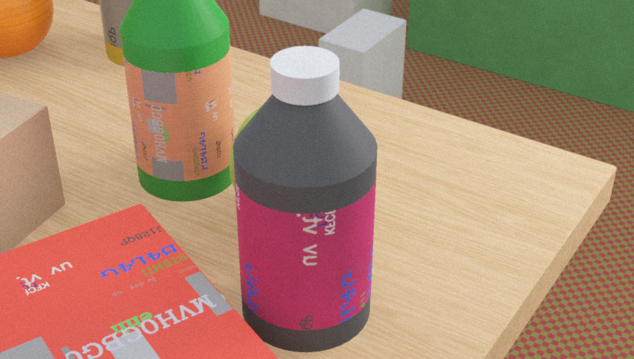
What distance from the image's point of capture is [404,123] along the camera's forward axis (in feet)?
2.096

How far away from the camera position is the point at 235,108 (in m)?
0.655

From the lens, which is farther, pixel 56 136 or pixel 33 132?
pixel 56 136

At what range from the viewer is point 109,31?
2.283 ft

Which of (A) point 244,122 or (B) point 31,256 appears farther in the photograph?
(A) point 244,122

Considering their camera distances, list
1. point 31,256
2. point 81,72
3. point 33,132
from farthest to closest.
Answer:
point 81,72 > point 33,132 > point 31,256

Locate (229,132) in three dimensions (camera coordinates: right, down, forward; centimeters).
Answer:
(-5.2, -2.8, 56.0)

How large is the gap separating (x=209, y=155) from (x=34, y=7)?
22.4 cm

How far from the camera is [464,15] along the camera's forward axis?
98.39 inches

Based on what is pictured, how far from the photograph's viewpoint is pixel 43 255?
48.5 cm

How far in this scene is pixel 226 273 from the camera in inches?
20.09

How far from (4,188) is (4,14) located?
8.35 inches

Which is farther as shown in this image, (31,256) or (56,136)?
(56,136)

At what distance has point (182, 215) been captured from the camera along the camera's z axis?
0.554 metres

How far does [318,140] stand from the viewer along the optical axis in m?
0.407

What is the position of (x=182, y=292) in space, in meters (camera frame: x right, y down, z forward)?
(-0.066, 0.055, 0.462)

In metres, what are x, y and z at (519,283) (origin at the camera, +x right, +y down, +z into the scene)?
(0.108, 0.056, 0.504)

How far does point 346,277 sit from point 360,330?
4.4 cm

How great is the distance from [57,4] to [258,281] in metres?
0.443

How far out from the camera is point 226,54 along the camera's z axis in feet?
1.747

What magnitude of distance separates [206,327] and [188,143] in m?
0.136

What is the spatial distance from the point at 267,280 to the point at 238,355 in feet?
0.124

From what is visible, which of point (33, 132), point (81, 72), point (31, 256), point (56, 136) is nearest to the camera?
point (31, 256)
